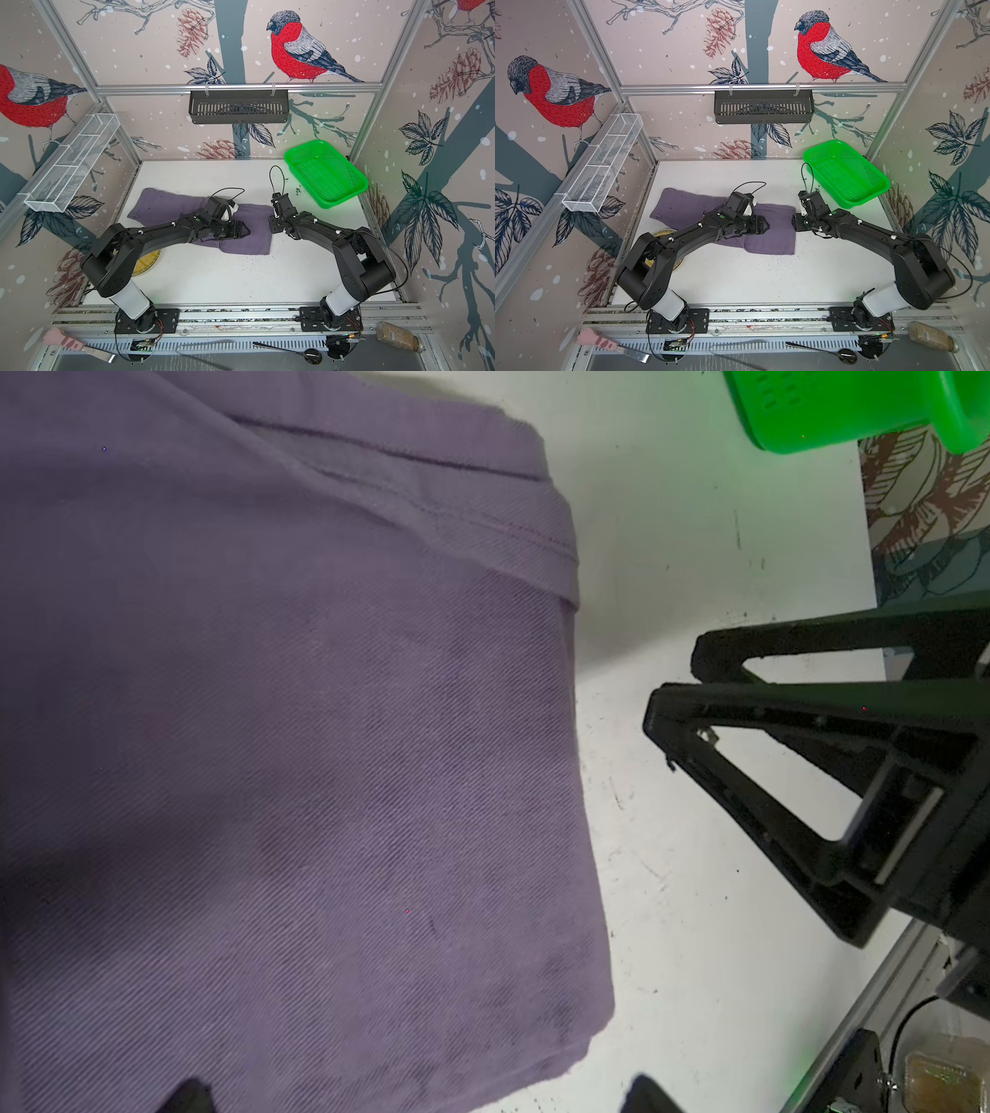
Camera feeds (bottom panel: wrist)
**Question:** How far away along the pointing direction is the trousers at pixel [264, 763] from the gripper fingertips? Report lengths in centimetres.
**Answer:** That'd be 7.8 cm.

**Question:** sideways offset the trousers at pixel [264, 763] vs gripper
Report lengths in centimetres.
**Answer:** For the trousers at pixel [264, 763]: 4.0 cm left.

